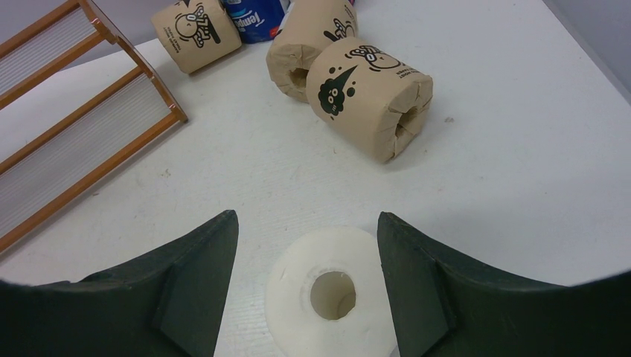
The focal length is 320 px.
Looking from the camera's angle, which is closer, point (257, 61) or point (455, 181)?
point (455, 181)

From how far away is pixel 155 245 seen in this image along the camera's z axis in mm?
425

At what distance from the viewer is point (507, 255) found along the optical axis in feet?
1.017

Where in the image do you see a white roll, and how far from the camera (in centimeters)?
(327, 297), 25.2 centimeters

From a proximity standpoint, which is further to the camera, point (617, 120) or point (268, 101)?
point (268, 101)

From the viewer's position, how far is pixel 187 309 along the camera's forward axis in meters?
0.089

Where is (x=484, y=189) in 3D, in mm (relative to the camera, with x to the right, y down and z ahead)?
(185, 12, 346)

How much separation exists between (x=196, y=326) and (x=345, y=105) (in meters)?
0.281

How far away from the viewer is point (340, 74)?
1.123 ft

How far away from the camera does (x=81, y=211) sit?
0.491m

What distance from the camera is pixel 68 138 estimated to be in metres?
0.577

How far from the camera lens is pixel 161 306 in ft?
0.243

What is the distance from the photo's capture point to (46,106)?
644 millimetres

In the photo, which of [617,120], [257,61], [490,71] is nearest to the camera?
[617,120]

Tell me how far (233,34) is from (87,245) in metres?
0.390

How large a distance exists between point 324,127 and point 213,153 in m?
0.168

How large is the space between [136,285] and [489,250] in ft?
1.089

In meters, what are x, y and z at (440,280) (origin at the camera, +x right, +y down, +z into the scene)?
(0.031, 0.025, 0.077)
